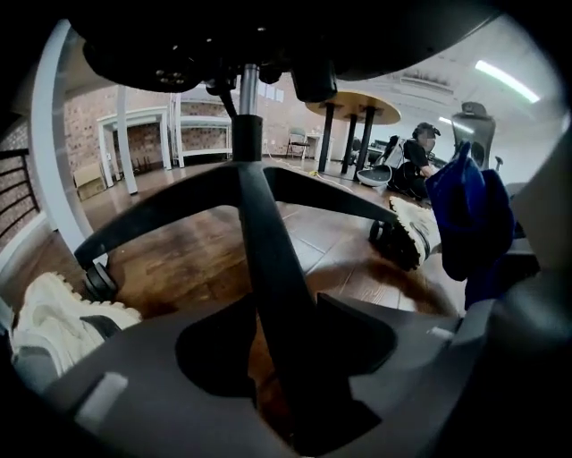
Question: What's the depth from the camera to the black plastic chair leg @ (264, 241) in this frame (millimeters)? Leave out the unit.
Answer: 102

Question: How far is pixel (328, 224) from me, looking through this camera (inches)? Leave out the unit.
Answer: 15.5

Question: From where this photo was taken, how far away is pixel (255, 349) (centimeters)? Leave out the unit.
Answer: 12.6

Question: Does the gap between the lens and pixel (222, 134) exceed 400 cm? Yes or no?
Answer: No.

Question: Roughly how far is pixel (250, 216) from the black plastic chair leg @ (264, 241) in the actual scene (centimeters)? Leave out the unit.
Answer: 2.5

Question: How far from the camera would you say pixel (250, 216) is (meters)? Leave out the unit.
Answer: 0.110

